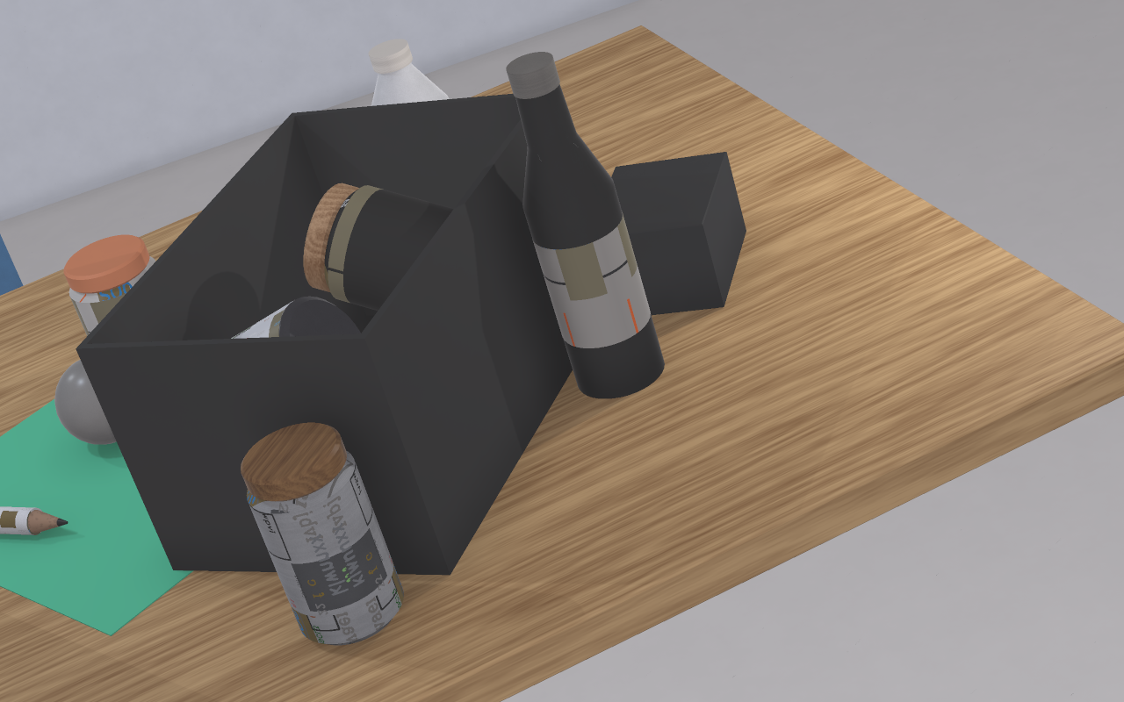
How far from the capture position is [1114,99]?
3.401 m

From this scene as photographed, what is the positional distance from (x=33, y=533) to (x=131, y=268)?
21.7 centimetres

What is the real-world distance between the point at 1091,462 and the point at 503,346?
4.673 ft

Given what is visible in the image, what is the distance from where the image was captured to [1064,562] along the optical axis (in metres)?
2.484

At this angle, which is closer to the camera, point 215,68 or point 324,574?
point 324,574

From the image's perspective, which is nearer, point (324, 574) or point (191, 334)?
point (324, 574)

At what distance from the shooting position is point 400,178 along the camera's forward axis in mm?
1532

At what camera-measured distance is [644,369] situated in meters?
1.429

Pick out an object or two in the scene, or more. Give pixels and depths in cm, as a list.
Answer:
- bottle (582, 242): 137.4 cm

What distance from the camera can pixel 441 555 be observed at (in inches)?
51.30

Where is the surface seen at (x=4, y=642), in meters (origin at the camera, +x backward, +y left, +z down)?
(-1.376, 0.351, 0.184)

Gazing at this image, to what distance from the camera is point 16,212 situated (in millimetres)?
4162

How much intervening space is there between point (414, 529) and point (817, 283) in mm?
358

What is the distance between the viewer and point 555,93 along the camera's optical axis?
1.345 metres

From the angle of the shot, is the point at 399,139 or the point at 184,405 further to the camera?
the point at 399,139

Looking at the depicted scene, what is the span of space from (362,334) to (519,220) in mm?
211

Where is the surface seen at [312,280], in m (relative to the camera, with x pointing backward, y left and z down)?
(-1.424, 0.163, -0.046)

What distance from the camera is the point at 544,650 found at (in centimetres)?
124.0
